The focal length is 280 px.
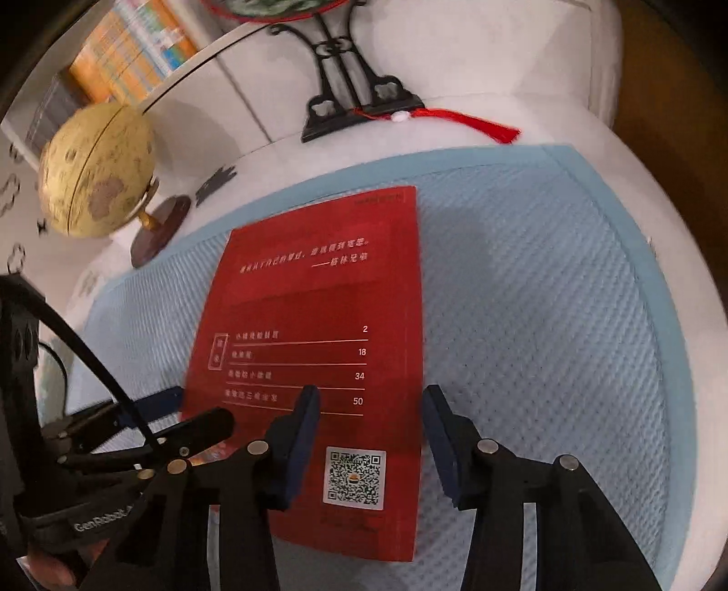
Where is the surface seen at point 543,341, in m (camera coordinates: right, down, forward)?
(0.092, 0.009, 0.126)

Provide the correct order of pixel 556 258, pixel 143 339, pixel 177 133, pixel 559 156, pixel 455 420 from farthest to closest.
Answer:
pixel 177 133, pixel 143 339, pixel 559 156, pixel 556 258, pixel 455 420

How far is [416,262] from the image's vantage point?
0.163 meters

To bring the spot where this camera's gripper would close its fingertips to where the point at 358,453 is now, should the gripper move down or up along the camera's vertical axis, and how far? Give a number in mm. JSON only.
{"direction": "down", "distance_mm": 28}

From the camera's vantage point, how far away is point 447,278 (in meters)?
0.156

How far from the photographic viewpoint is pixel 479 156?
0.195 m

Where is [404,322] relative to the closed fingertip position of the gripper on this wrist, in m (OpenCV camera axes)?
(0.019, -0.037, 0.020)

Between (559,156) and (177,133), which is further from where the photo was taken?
(177,133)

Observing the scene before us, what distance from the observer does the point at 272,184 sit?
0.273 m

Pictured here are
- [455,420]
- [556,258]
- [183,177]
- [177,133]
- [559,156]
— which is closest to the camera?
[455,420]

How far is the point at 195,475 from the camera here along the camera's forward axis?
0.211 ft

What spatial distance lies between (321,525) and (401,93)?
415mm

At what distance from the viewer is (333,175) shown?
0.762 feet

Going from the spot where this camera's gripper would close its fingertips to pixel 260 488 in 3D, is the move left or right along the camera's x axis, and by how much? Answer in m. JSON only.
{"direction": "left", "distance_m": 0.031}

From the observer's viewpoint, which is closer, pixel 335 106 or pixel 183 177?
pixel 335 106

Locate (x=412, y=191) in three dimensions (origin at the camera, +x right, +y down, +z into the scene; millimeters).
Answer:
(34, -97, 189)

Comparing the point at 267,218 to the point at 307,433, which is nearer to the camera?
the point at 307,433

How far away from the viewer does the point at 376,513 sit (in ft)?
0.371

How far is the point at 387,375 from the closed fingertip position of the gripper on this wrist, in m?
0.018

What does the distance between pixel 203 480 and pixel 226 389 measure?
0.365ft

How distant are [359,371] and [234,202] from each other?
0.264 m

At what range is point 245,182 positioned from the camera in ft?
0.977

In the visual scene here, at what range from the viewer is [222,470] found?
0.068 metres

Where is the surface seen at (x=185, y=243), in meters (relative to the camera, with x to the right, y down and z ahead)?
(-0.212, -0.094, 0.271)

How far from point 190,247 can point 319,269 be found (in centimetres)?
19.1

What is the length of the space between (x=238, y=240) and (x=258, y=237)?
2.6 cm

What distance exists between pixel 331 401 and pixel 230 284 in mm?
129
